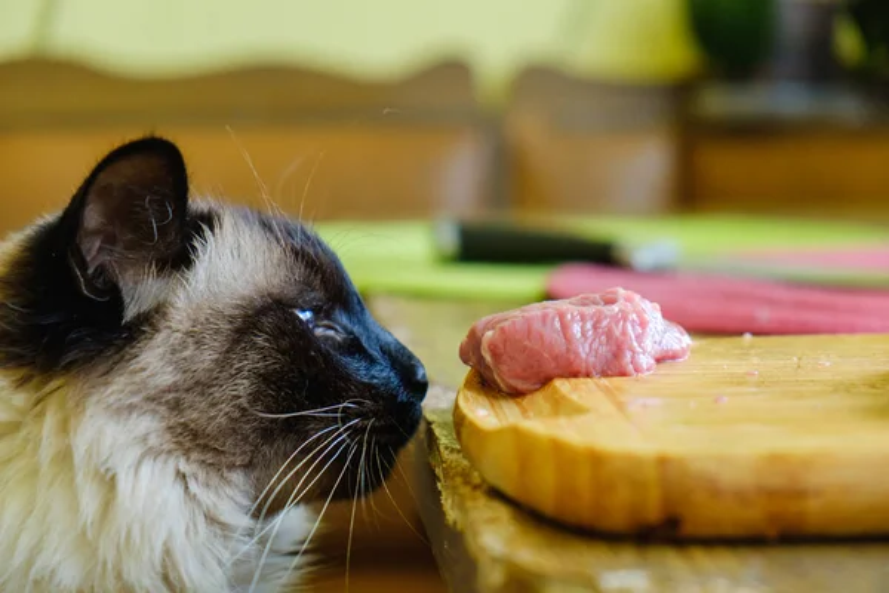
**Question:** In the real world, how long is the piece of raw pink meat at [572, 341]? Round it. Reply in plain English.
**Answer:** That's around 7 cm.

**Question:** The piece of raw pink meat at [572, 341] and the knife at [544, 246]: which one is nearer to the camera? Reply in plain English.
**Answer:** Pretty sure it's the piece of raw pink meat.

